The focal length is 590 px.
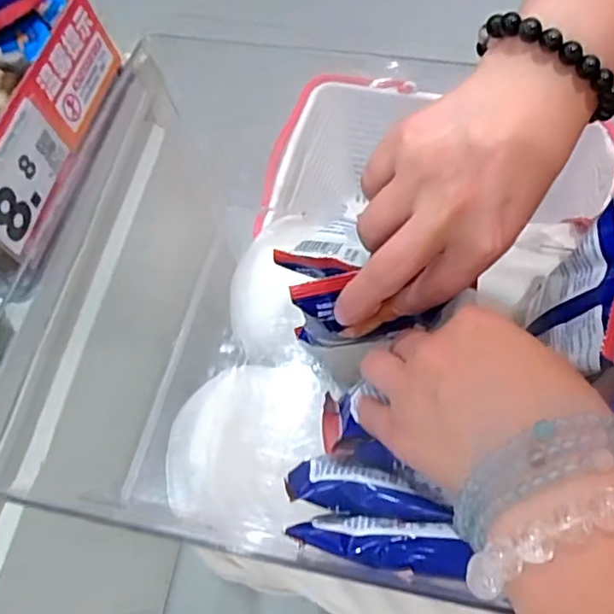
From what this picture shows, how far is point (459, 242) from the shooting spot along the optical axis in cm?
24.3

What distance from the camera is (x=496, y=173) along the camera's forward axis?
0.236 metres

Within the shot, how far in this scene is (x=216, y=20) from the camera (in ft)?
4.260

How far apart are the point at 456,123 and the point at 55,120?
1.030ft

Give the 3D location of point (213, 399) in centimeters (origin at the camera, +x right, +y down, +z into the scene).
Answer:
(-5.8, 5.8, 38.3)

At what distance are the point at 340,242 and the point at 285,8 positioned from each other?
1.155m

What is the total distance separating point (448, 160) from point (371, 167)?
4.1cm

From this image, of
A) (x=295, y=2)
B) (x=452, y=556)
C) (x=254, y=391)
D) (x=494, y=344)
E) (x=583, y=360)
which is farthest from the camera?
(x=295, y=2)

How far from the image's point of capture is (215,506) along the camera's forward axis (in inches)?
13.84

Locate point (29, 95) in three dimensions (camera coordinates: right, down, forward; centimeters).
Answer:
(-18.1, -14.0, 41.3)

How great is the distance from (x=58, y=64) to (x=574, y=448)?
1.393 feet

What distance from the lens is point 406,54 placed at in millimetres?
1356

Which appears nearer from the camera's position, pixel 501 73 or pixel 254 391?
pixel 501 73

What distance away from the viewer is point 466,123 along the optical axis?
0.798ft

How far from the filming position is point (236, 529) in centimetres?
34.4

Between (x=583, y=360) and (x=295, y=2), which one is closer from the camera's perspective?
(x=583, y=360)

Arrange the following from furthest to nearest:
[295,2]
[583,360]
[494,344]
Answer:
[295,2] → [583,360] → [494,344]

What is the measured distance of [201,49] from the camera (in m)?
1.333

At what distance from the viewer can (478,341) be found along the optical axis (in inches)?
8.95

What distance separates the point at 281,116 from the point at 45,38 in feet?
3.623

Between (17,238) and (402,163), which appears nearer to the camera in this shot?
(402,163)

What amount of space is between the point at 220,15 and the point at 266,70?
0.156 m

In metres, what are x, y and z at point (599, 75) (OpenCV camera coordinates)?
(0.122, -0.096, 0.232)
